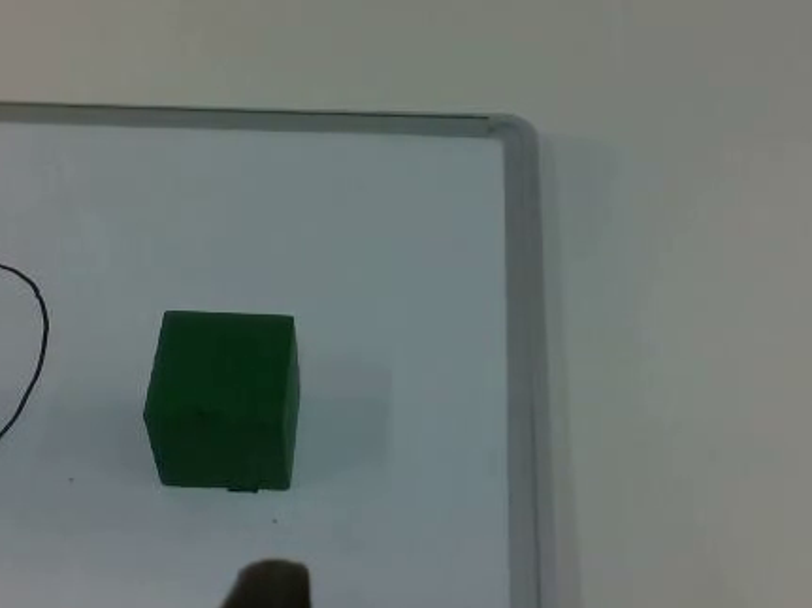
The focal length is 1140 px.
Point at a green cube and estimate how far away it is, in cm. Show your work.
Pixel: (227, 396)
Edges: (217, 489), (225, 312)
Apparent size = √((225 - 217)² + (489 - 312)²) = 177 px
True size ≈ 6.7 cm
Depth = focal length · true size / apparent size = 1140 · 6.7 / 177 = 43.2 cm
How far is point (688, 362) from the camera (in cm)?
47.6
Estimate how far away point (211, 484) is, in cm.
43.6
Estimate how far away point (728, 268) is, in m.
0.510
